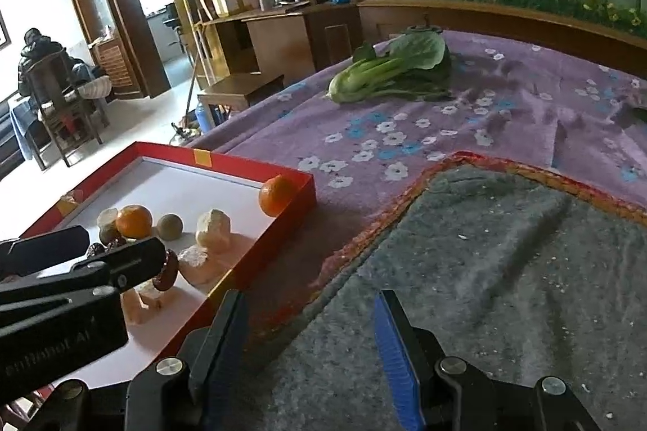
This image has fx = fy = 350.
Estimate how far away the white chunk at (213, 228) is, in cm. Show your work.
True span ≈ 3.3 cm
Edges: (213, 209), (213, 252)
Span in pixels = 252 − 209 = 43 px
Depth = focal length × true span / span in pixels = 350 × 3.3 / 43 = 26.9 cm
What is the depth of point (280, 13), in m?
1.44
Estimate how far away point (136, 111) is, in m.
3.21
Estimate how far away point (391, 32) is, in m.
1.35
